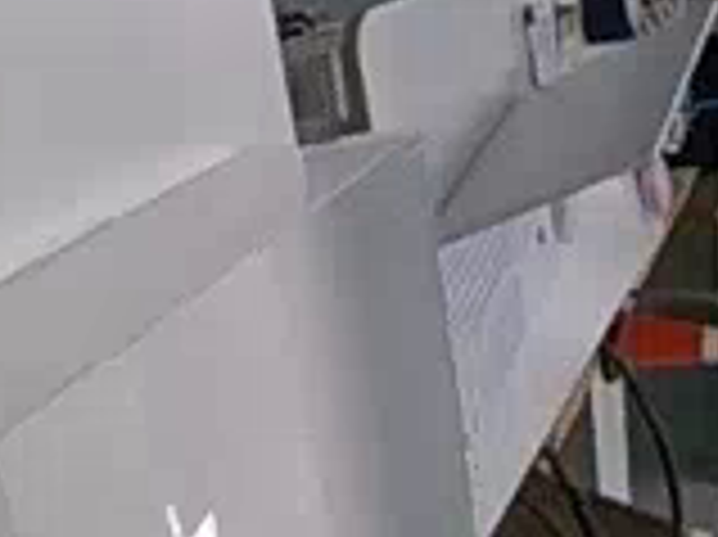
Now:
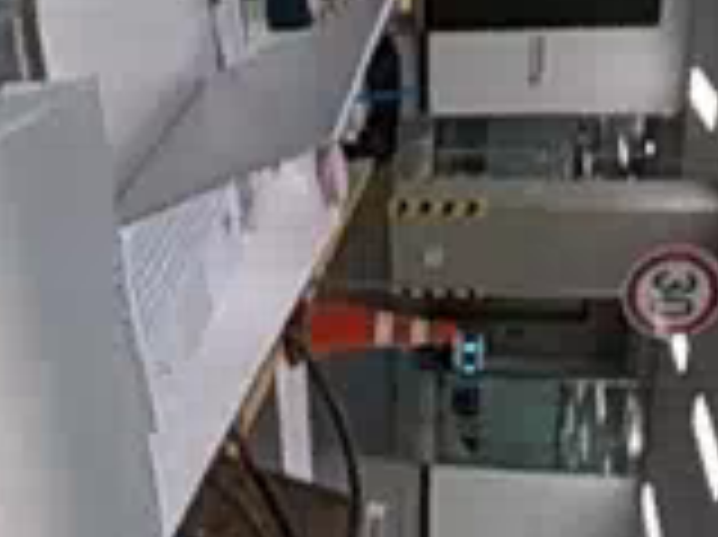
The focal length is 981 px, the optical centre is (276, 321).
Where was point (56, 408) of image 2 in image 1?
[380, 425]
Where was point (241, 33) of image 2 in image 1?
[556, 50]
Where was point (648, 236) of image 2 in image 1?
out of view
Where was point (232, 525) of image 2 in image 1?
out of view
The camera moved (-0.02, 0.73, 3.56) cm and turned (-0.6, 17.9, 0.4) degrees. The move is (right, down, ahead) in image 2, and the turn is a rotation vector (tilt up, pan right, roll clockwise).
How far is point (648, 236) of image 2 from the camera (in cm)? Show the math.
Match in image 1: out of view, so can't triangulate
Depth by eye ≈ 734.6 cm
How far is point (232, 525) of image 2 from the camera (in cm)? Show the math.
Match in image 1: out of view, so can't triangulate
Depth by eye ≈ 196.5 cm
